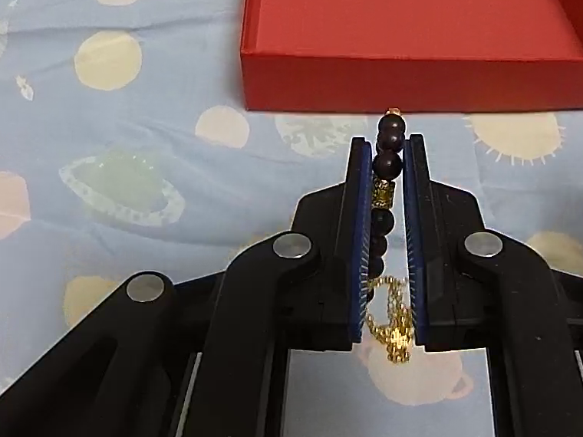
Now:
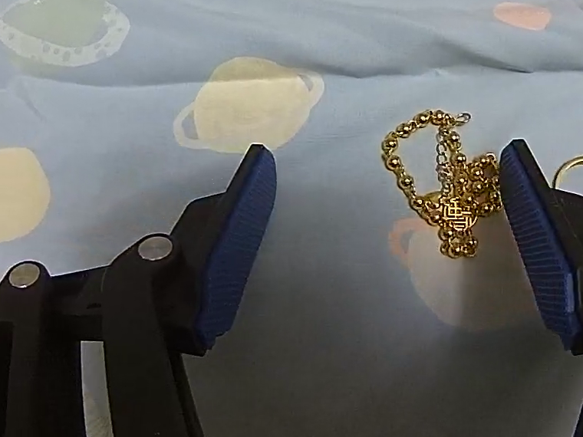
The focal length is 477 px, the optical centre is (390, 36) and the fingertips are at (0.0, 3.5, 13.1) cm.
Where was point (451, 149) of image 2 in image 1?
[396, 300]
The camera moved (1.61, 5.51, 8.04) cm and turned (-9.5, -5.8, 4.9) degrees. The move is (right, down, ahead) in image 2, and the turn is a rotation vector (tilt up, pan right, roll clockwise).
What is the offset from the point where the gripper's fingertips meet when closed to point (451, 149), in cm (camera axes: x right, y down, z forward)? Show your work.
Match in image 1: (396, 300)
Lens distortion: too large to triangulate
Depth by eye ≈ 13.2 cm
Right of the camera = (x − centre x) × depth ÷ focal length = (451 − 390) × 13.2 ÷ 477 = 1.7 cm
Down from the camera = (y − centre y) × depth ÷ focal length = (149 − 36) × 13.2 ÷ 477 = 3.1 cm
From the fingertips = (right, down, depth) − fingertips = (1.7, 3.1, 13.2) − (0.0, 3.5, 13.1) = (1.7, -0.4, 0.1) cm
Is that point where the fingertips would close? yes
